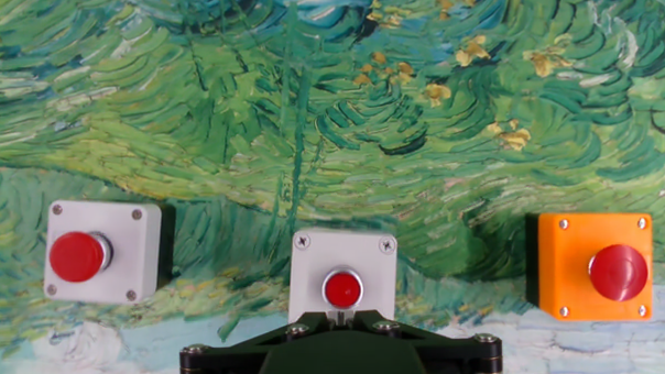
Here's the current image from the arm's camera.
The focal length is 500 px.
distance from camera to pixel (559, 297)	363 mm.
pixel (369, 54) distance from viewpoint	431 mm.
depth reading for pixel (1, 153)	436 mm.
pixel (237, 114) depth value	433 mm.
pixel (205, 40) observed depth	434 mm.
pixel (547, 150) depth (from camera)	427 mm.
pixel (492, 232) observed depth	427 mm.
